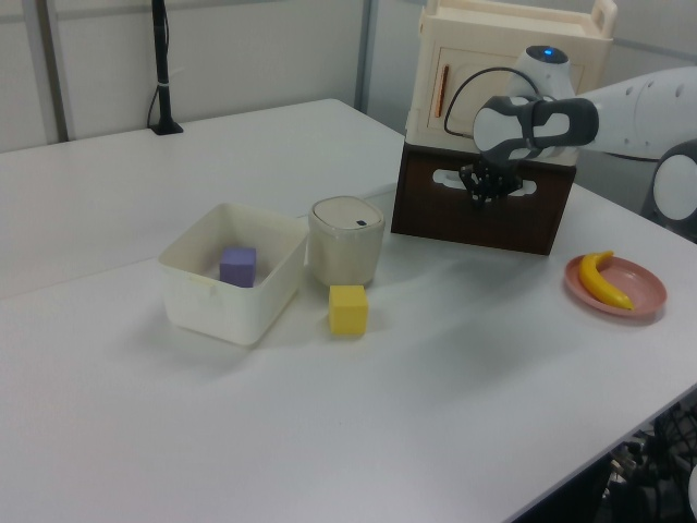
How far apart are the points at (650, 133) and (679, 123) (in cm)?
4.3
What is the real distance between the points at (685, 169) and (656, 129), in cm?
12.6
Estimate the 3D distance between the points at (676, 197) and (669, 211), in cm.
2.1
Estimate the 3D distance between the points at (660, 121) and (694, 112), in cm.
4.4
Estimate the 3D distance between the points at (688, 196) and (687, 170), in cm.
2.7
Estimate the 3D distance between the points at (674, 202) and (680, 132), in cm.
11.7
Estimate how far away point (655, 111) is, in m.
0.775
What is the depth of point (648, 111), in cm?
78.4
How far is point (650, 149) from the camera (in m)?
0.808
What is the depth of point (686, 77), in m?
0.752
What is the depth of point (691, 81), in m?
0.743
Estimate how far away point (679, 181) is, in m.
0.675
